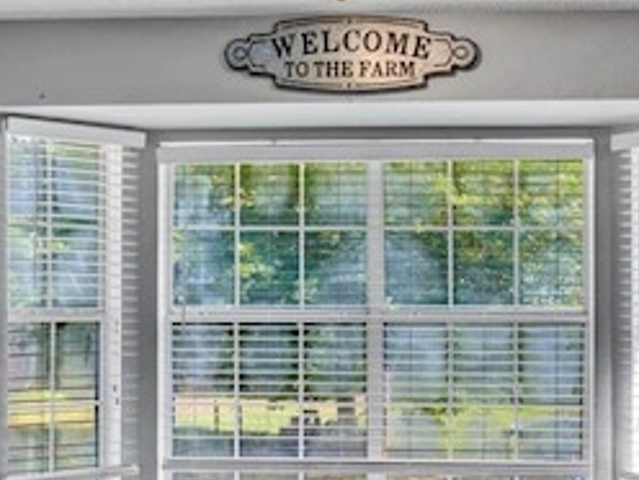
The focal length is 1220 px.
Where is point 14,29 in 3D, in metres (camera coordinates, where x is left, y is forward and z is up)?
(1.17, 4.77, 0.80)

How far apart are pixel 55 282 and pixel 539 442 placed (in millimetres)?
2102

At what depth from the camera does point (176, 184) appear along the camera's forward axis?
5.24 meters

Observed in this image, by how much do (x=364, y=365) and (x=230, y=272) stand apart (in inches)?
27.3

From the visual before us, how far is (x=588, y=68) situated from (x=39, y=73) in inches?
81.9

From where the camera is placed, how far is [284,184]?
17.1ft

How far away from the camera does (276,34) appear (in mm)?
4687

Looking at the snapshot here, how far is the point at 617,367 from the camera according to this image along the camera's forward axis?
5004 millimetres

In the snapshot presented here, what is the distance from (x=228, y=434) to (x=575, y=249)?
65.5 inches

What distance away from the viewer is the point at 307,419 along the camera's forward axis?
5.16m

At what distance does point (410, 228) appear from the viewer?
516 cm

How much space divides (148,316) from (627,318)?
2001 millimetres

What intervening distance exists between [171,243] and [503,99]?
1559 millimetres

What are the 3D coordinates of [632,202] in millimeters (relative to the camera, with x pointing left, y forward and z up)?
(-1272, 4962, 149)

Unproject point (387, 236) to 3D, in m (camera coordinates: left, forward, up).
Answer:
(-0.29, 5.17, 0.01)

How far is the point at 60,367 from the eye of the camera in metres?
4.95

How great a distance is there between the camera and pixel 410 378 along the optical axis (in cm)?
513

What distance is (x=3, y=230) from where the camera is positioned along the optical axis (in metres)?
4.83
